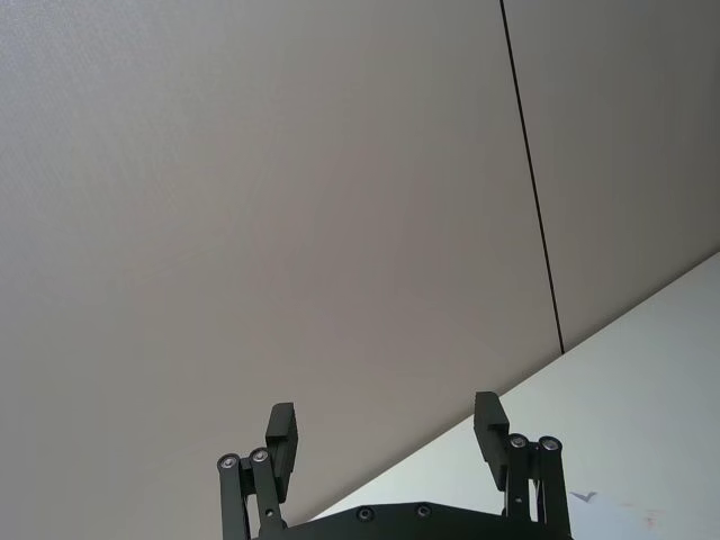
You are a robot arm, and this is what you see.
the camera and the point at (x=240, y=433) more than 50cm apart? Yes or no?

no

